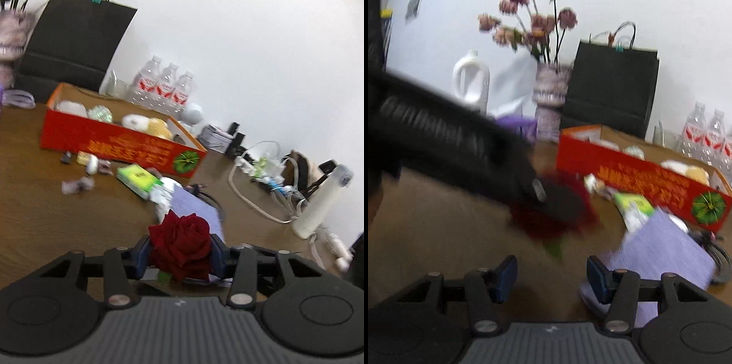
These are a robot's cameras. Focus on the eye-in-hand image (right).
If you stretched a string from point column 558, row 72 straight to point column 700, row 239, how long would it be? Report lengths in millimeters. 615mm
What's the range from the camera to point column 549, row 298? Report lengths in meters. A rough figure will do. 0.16m
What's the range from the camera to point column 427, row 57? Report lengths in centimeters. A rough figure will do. 124cm
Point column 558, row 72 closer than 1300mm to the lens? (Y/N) Y
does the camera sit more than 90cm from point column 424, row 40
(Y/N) Y
